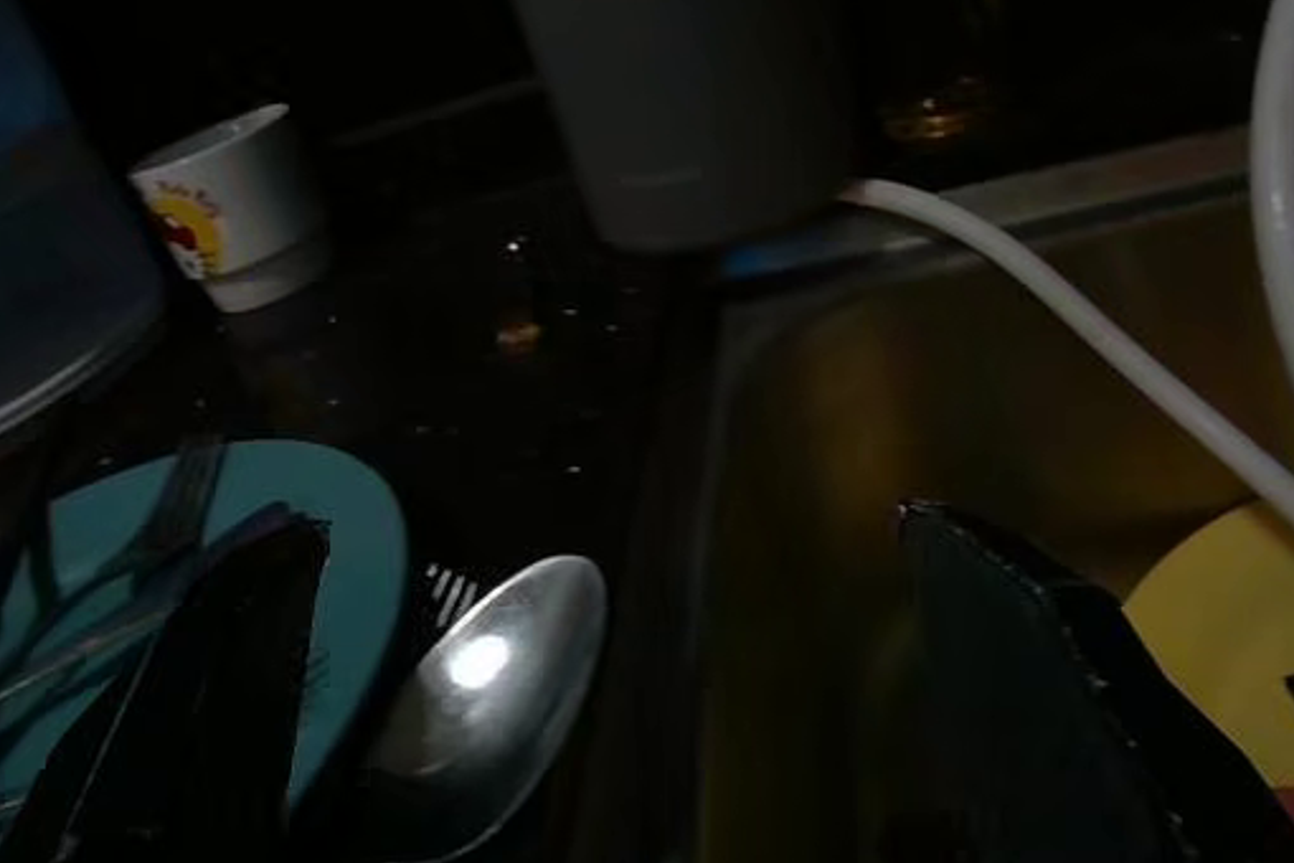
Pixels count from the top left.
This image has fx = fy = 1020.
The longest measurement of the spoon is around 6.3 cm.
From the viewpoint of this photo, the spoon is 18.8 cm away.
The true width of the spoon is 3.2 cm.
